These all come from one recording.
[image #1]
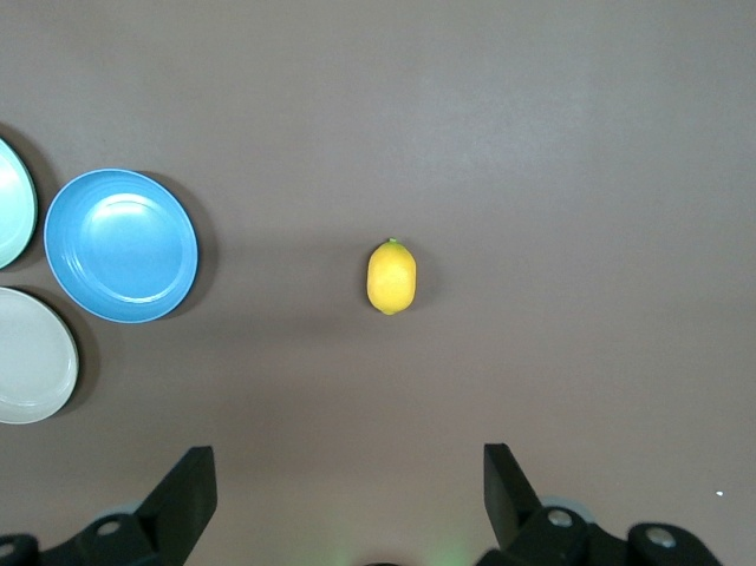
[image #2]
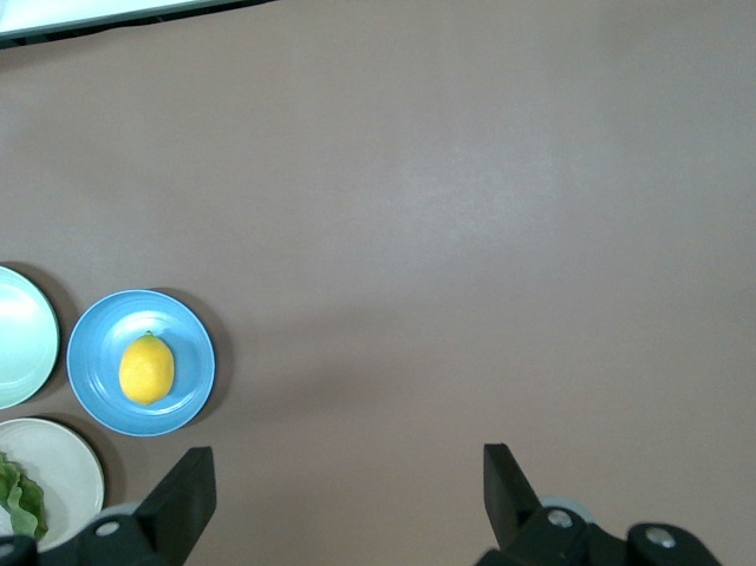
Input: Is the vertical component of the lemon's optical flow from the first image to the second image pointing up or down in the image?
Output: Down.
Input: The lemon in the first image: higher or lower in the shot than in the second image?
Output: Higher.
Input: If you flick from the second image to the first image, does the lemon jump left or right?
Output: Right.
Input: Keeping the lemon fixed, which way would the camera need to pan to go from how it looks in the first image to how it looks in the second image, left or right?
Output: Right.
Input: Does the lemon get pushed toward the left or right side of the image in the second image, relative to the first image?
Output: Left.
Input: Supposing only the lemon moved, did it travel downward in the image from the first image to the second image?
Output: Yes.
